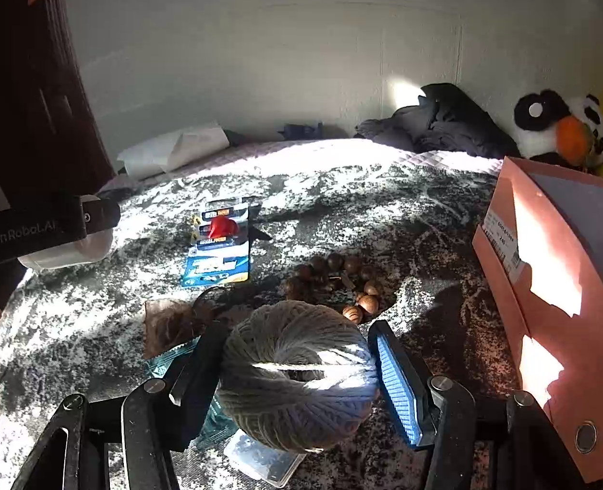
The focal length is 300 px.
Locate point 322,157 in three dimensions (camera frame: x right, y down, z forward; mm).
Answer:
(37, -155, 508)

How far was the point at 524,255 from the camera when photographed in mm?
214

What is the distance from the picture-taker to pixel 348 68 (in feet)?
1.807

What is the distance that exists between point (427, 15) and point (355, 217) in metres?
0.495

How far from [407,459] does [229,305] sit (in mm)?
220

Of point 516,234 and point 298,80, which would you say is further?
point 298,80

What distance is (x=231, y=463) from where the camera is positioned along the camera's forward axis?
174 mm

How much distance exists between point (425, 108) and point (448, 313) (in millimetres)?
467

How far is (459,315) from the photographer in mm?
253

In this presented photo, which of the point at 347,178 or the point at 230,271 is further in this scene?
the point at 347,178

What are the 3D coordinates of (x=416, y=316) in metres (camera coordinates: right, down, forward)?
(0.109, 0.067, 0.260)

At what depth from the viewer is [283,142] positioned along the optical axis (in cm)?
60.4

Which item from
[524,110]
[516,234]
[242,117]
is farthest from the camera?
[242,117]

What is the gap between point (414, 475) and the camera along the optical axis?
15.3 centimetres

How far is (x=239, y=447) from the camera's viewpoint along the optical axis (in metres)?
0.167

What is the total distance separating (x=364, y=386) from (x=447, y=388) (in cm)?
3.3

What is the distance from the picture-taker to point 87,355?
0.241m

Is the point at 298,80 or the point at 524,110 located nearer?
the point at 524,110

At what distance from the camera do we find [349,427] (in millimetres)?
89

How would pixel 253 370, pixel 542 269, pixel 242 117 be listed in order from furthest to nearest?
pixel 242 117 > pixel 542 269 > pixel 253 370

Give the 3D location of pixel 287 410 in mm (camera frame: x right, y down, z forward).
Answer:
(-4, 55, 87)

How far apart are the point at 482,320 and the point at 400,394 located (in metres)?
0.229

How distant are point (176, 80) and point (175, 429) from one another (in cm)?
75.8
